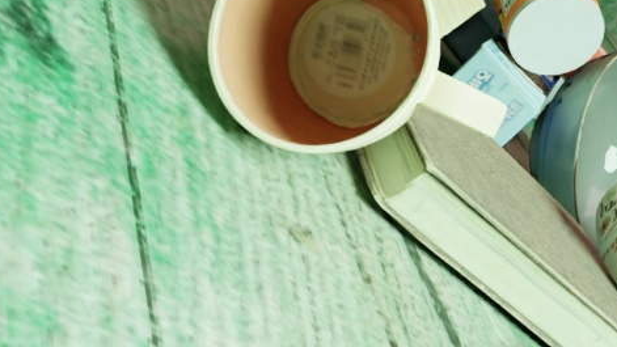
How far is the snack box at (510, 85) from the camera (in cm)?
83.8
